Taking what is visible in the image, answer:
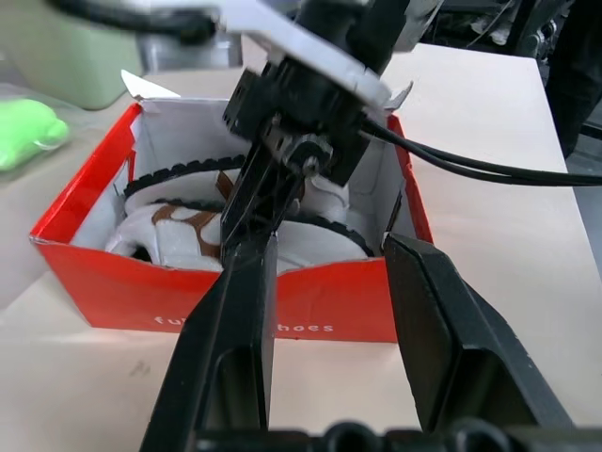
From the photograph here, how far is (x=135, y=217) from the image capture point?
233 mm

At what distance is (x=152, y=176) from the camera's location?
10.19 inches

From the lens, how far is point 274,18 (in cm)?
13.3

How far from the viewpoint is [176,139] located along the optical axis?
304 mm

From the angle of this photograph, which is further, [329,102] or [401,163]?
[401,163]

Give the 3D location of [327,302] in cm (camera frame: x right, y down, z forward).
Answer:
(1.5, 4.1, 20.3)

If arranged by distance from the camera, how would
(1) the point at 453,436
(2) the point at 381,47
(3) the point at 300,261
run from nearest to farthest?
(1) the point at 453,436 → (2) the point at 381,47 → (3) the point at 300,261

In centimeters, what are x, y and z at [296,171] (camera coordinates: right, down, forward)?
(-0.2, -2.5, 16.8)

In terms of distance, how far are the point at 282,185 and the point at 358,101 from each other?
0.174ft

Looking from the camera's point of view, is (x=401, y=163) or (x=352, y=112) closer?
(x=352, y=112)

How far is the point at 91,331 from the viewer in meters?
0.227

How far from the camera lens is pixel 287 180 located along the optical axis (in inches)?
7.08

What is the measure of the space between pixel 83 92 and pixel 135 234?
30.4 centimetres

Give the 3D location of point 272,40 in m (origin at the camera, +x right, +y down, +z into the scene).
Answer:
(-0.010, -0.069, 0.137)

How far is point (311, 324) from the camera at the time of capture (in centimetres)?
21.8

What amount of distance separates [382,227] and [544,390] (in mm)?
212

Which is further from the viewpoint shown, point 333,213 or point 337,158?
point 333,213

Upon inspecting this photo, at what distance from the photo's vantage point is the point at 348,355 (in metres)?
0.221

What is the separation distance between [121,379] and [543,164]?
1.375 ft

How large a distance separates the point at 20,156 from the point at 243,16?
1.069ft

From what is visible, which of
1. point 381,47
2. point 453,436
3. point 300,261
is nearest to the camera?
point 453,436

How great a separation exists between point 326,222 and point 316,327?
0.063 metres

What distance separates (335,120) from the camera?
0.163m
